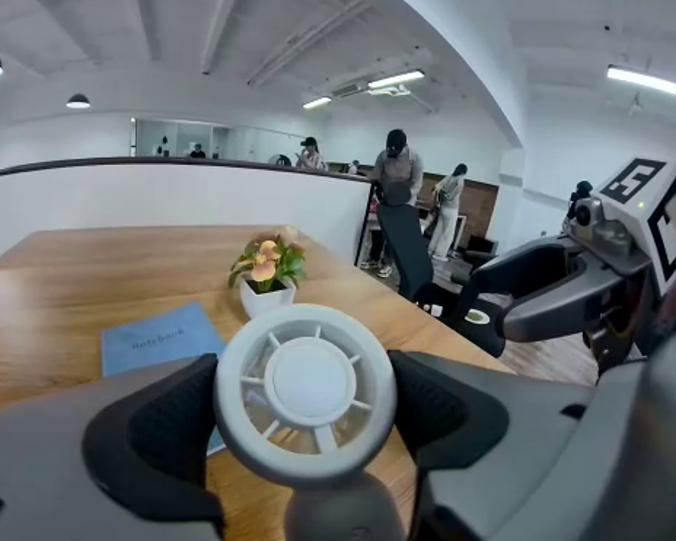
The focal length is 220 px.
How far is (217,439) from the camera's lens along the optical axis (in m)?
0.158

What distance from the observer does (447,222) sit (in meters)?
3.312

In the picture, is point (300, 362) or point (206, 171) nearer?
point (300, 362)

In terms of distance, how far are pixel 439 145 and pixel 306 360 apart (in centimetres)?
512.7

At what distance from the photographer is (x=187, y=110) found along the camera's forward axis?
3588 millimetres

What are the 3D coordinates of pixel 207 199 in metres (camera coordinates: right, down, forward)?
(-0.463, -0.252, 0.670)

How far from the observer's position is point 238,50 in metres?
2.899

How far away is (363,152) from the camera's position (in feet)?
16.805

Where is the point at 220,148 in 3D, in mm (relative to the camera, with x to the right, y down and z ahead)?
(-2954, -3146, 4586)

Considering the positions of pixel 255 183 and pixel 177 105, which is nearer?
pixel 255 183

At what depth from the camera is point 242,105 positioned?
169.14 inches

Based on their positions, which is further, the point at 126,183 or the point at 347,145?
the point at 347,145

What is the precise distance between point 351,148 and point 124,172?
5754mm

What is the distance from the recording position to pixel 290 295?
0.327 metres

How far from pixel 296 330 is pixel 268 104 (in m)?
6.521

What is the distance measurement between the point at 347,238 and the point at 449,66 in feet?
6.767

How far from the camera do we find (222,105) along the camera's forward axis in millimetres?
4021

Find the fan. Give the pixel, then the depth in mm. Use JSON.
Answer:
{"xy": [306, 395], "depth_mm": 77}
